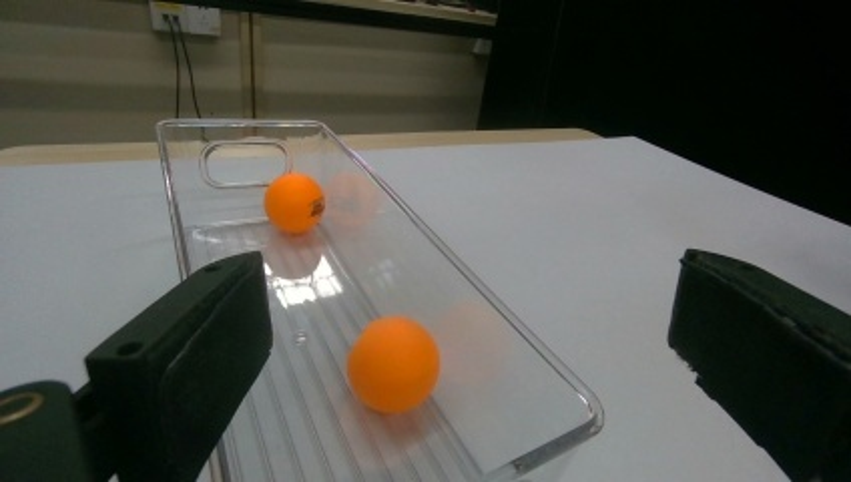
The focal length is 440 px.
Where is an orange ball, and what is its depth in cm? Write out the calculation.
Pixel: (394, 356)
Edge pixels: (360, 398), (426, 331)
Size in pixels = sqrt((426 - 360)^2 + (398 - 331)^2) = 94 px
Physical size ≈ 3.9 cm
Distance from the camera = focal length * physical size / size in pixels = 440 * 3.9 / 94 = 18.3 cm
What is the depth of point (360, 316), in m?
0.248
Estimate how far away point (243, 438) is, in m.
0.177
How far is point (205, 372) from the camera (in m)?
0.063
